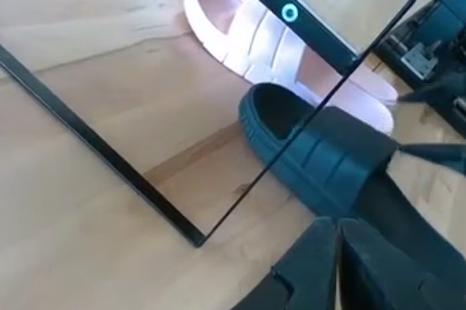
What about the pink slide @ 245,37, within 800mm of the jaw tips? Return a boolean.
=> True
90mm forward along the gripper axis — would that still leave it short of the black slide @ 336,185? Return a boolean.
=> True
